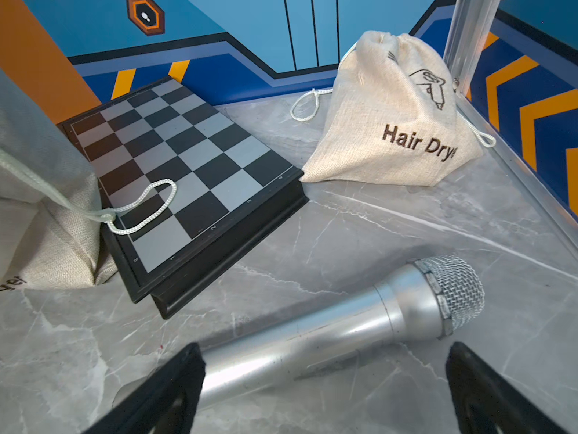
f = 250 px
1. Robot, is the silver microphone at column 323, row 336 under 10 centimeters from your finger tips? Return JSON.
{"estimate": true}
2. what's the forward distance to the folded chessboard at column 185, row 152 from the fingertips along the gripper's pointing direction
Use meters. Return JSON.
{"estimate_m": 0.201}
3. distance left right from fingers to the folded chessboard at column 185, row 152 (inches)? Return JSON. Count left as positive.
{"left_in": 5.9}
